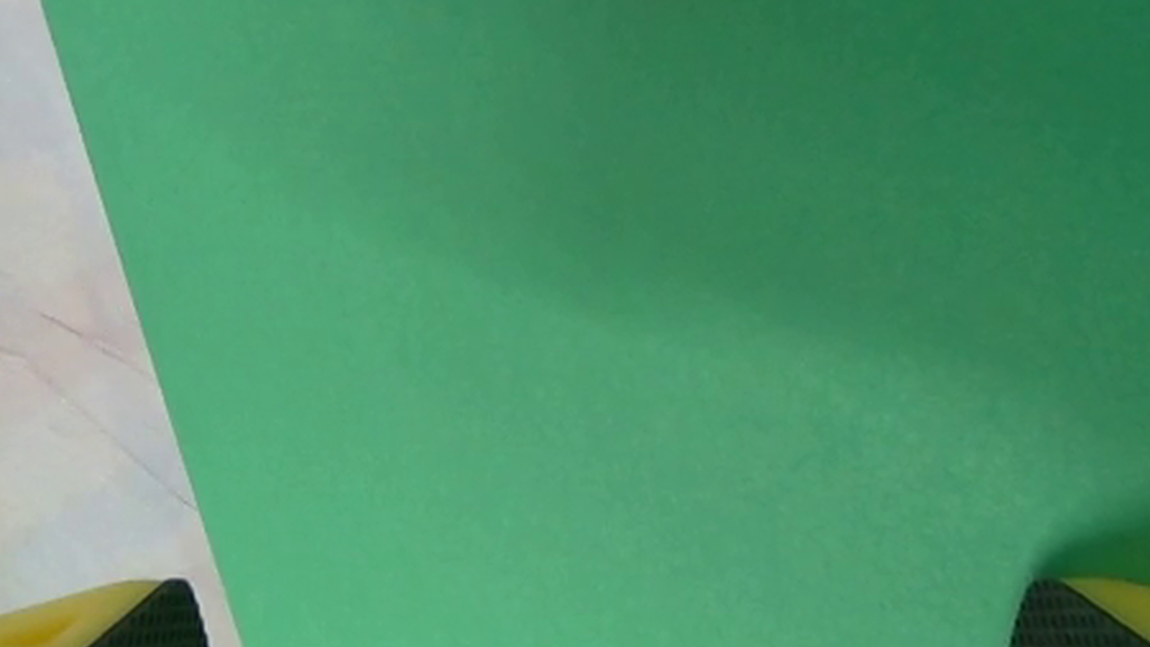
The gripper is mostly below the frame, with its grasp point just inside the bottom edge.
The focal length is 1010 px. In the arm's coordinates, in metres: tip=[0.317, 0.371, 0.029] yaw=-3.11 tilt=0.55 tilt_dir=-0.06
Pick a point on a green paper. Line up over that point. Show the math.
Green paper: at (683, 264)
Spot straight below the gripper: (709, 512)
Error right in the picture ≈ -0.003 m
Error up in the picture ≈ 0.029 m
Picture right, in the arm's axes = (cos(yaw), sin(yaw)) = (cos(-3.11), sin(-3.11)) = (-1.000, -0.032)
Picture up, in the arm's axes = (-sin(yaw), cos(yaw)) = (0.032, -1.000)
Move = error right * picture right + error up * picture up = -0.003 * (-1.000, -0.032) + 0.029 * (0.032, -1.000) = (0.004, -0.029) m
Goal = tip + move = (0.317, 0.371) + (0.004, -0.029) = (0.321, 0.342) m
Length of the move = sqrt(0.004^2 + (-0.029)^2) = 0.029 m
Lined up before the move (within 0.02 m)? 0.029 >= 0.02, so no
